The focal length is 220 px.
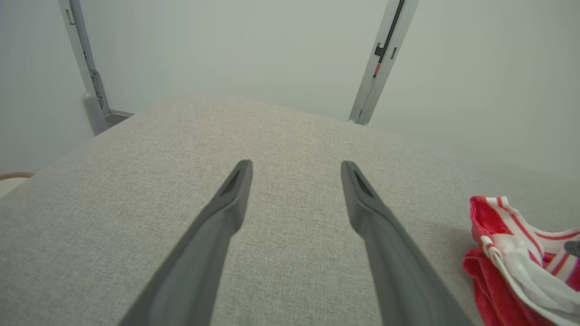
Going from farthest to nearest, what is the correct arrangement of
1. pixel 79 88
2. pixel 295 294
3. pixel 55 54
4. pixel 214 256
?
pixel 79 88 > pixel 55 54 > pixel 295 294 > pixel 214 256

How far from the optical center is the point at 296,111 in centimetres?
48.7

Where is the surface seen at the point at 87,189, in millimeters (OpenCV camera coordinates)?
(-222, 39, 232)

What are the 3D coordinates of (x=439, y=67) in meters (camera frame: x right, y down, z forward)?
(0.466, -0.274, 0.684)

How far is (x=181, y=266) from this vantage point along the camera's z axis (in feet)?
0.19

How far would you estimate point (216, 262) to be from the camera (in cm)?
6.8

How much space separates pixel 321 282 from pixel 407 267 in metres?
0.16

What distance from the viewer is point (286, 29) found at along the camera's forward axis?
27.17 inches

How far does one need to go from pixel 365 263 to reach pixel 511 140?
0.93 m

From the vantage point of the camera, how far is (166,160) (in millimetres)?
287

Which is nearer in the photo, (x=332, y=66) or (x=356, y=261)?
(x=356, y=261)

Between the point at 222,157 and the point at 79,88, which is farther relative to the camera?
the point at 79,88

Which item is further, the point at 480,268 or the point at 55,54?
the point at 55,54

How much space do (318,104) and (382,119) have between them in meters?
0.24

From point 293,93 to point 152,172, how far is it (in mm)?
613

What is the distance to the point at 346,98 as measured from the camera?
2.578ft

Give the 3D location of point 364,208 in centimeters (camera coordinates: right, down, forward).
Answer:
(2.6, 1.9, 7.7)

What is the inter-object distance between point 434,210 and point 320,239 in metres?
0.16

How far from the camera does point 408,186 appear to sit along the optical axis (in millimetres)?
312

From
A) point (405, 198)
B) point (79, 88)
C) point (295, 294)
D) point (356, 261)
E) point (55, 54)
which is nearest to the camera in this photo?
point (295, 294)

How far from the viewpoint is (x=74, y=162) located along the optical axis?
0.27 m

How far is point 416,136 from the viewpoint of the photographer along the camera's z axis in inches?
32.28

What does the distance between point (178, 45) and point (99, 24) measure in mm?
296
